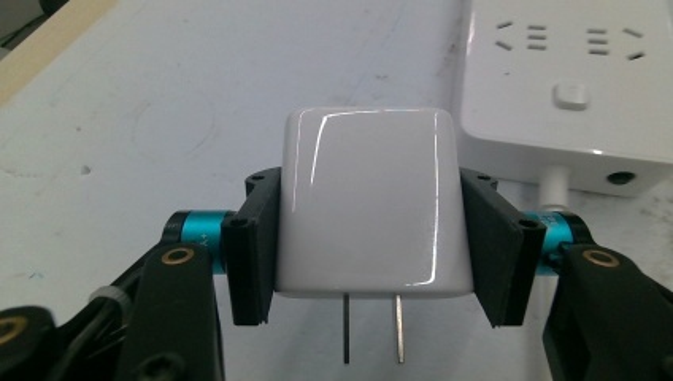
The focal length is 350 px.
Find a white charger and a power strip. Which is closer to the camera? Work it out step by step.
White charger: pixel (372, 234), depth ≈ 7.7 cm
Power strip: pixel (564, 105), depth ≈ 14.0 cm
Depths: 7.7 < 14.0
Closer: white charger
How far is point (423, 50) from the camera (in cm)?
20.2
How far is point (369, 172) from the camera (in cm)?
8.1
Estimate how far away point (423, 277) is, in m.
0.074
